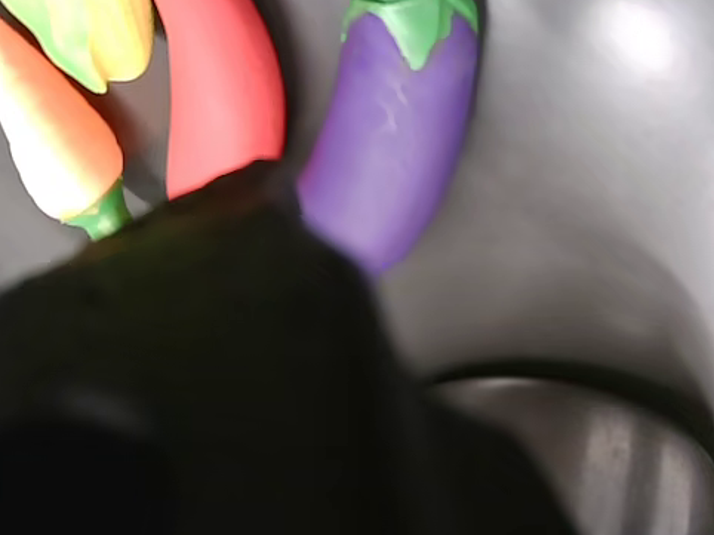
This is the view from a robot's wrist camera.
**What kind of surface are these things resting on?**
They are resting on a smooth, shiny grey surface that looks like metal.

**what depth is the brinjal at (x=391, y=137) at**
approximately 6.9in

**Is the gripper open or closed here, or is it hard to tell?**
Hard to tell

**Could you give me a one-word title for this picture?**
Vegetables

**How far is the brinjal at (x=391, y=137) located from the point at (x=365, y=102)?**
approximately 0.5in

